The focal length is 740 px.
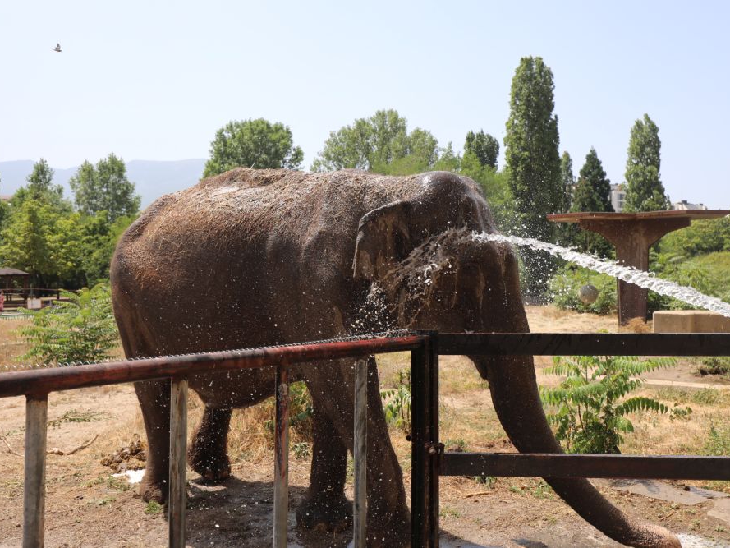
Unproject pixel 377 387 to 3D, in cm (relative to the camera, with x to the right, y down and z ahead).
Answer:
(7, 63, 412)

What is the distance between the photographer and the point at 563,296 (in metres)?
23.5

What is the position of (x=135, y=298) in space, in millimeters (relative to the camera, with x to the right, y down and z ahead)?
(-1754, 188, 5677)

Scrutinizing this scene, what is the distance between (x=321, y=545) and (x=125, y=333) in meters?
2.38

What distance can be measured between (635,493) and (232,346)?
3227 millimetres

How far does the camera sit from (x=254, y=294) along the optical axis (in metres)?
4.83

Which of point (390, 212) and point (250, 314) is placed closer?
point (390, 212)

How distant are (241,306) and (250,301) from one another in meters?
0.08

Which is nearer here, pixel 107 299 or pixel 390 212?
pixel 390 212

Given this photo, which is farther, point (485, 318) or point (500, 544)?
point (500, 544)

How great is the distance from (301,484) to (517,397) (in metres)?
2.88

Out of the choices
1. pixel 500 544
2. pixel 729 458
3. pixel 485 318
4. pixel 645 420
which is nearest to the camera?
pixel 729 458

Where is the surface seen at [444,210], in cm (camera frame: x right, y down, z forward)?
(44, -35, 406)

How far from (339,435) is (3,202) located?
67401 mm

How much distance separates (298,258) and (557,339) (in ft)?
6.20

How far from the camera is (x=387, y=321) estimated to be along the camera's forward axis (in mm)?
3999

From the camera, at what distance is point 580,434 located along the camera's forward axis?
6.28m

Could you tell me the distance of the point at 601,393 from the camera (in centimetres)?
615

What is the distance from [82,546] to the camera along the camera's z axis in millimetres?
4780

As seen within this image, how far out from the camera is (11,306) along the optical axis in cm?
3366

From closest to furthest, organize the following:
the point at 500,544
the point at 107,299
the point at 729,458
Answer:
the point at 729,458
the point at 500,544
the point at 107,299

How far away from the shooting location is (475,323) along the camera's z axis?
387 cm

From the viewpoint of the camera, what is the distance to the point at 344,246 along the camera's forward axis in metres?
4.17
